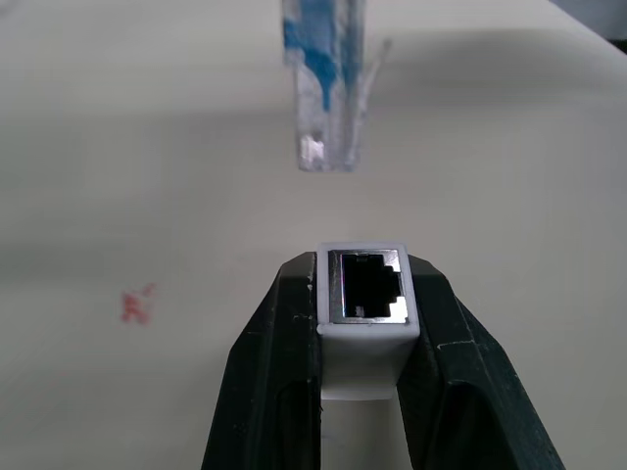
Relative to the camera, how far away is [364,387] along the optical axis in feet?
0.270

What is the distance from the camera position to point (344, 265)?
76 mm

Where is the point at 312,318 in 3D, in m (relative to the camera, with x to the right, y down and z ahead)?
(0.000, 0.015, 0.068)

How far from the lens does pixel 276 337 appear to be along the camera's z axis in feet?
0.213

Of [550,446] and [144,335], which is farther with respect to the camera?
[144,335]

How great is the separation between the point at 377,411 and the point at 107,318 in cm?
7.5

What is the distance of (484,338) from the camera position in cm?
6.6

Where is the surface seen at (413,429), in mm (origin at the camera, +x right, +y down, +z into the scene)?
(19, 36, 71)

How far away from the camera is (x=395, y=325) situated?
6.8 centimetres

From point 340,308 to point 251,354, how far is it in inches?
0.70

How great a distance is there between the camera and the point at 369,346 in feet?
0.232

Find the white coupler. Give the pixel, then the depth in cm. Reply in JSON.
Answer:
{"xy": [365, 295], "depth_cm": 7.3}

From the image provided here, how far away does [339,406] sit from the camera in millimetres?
85

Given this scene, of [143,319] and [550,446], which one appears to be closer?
[550,446]

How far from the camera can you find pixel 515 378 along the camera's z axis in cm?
6.1
